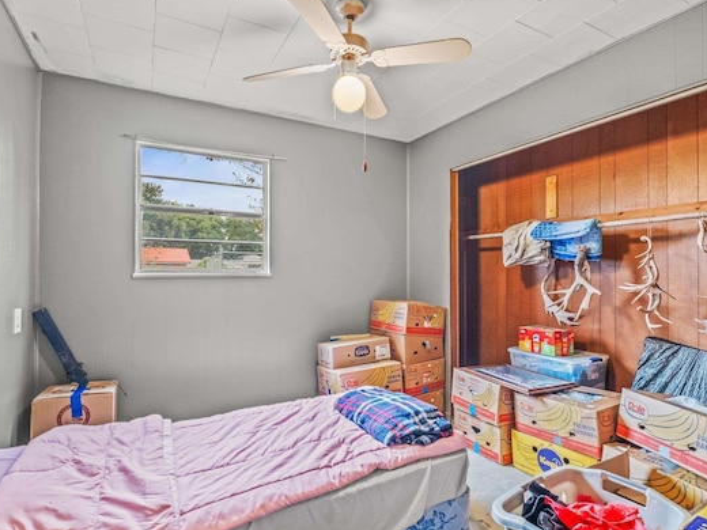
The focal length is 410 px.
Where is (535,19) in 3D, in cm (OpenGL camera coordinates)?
(96, 130, -217)

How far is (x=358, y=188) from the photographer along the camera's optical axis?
4.01 metres

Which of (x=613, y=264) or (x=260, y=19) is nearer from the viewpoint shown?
(x=260, y=19)

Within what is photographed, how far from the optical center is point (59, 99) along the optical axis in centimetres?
283

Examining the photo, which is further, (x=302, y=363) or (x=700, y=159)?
(x=302, y=363)

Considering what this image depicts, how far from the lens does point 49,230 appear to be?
111 inches

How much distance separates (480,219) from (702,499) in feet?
8.38

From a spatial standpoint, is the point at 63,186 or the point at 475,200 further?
the point at 475,200

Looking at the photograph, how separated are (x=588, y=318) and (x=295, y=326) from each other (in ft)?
7.60

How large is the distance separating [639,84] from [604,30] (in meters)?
0.36

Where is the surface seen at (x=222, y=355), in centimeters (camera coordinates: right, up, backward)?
(-106, -73, -333)

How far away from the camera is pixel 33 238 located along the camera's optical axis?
2.67 m

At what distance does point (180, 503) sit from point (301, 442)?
0.66 meters

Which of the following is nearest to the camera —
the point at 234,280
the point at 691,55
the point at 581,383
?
the point at 691,55

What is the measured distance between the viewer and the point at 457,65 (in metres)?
2.66

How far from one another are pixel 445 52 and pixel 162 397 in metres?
2.98

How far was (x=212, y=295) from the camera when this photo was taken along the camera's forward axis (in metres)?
3.32

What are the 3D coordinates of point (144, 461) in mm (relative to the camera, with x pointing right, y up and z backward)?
(-958, -901, -1903)

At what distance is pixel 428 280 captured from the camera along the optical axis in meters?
4.01

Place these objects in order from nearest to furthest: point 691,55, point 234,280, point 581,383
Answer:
1. point 691,55
2. point 581,383
3. point 234,280

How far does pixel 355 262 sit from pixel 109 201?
2.10 m

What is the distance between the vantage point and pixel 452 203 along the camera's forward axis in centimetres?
371

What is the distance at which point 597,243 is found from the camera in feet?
8.77
